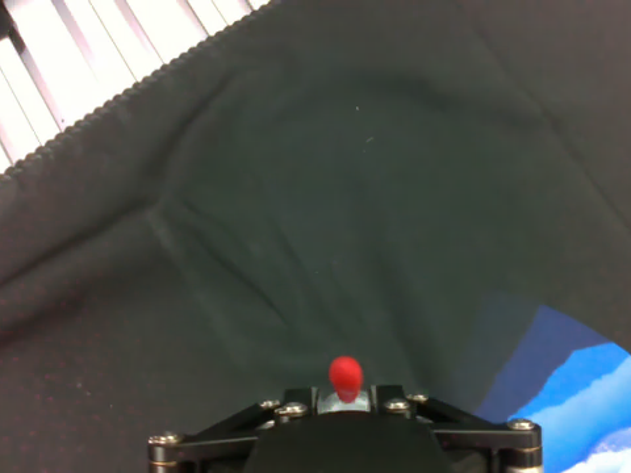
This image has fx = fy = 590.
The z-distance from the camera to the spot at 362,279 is 40.0 centimetres.
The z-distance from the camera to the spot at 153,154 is 42.4 centimetres.
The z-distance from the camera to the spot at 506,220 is 41.1 centimetres.
